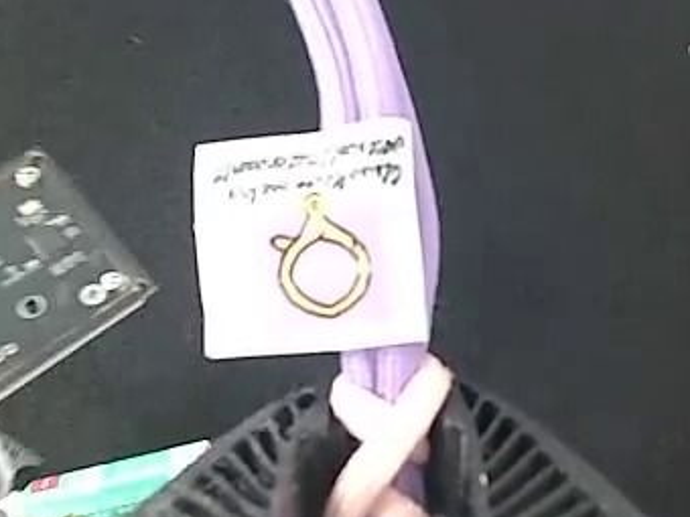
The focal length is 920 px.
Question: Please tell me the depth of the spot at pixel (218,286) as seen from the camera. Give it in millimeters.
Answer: About 133 millimeters

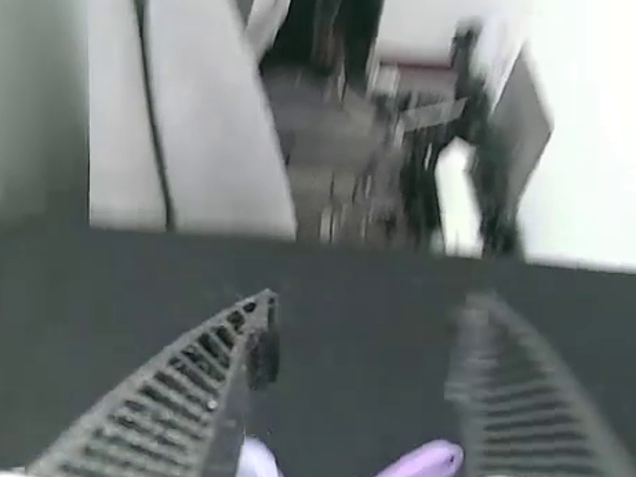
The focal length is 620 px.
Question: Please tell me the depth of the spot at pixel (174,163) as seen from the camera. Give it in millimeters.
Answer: About 569 millimeters

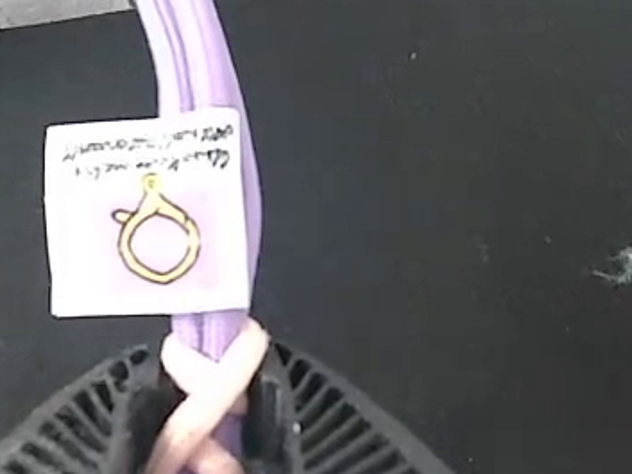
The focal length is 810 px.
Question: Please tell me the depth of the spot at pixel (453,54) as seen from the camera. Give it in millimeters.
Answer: About 396 millimeters

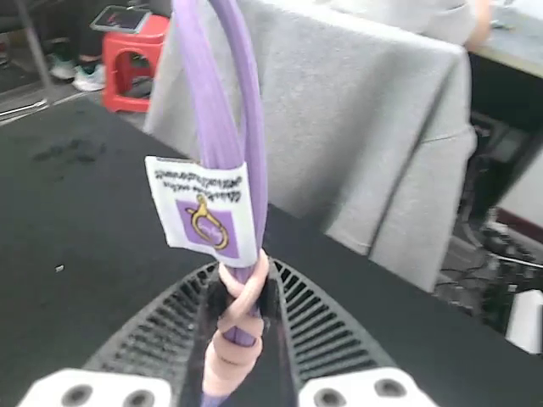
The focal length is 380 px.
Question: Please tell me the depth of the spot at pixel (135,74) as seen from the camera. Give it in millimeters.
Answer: About 1663 millimeters

